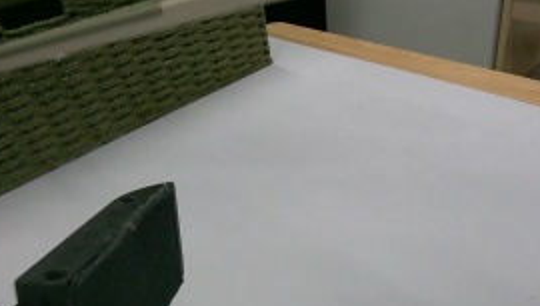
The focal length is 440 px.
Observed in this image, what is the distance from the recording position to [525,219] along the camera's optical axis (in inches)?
11.27

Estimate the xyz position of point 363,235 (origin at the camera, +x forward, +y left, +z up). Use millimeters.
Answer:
(305, -67, -59)

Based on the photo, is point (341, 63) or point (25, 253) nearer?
point (25, 253)

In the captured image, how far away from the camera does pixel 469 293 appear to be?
248 mm

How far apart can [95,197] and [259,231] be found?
0.164m

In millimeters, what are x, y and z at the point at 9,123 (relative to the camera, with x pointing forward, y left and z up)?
(417, 227, 26)

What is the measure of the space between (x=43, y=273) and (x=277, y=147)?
0.357m

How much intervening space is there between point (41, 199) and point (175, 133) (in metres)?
0.135

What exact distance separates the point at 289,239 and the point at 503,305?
14.9cm

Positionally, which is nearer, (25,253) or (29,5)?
(25,253)

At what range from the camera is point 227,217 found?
13.72 inches

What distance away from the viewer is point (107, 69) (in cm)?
45.5

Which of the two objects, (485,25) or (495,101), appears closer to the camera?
(495,101)

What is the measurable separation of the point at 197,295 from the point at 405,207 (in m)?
0.162

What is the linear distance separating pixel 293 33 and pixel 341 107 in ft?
0.941

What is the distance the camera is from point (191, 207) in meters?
0.369

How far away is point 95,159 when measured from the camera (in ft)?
1.502

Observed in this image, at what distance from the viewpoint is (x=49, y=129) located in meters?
0.439

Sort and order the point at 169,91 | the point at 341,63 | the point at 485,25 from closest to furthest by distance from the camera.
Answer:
the point at 169,91, the point at 341,63, the point at 485,25

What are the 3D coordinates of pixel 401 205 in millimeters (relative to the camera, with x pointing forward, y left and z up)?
(323, -101, -40)

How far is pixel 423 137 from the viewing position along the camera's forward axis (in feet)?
1.287

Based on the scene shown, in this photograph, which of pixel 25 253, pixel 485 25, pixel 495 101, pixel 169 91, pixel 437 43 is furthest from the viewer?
pixel 437 43

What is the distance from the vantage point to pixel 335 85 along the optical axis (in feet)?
1.671
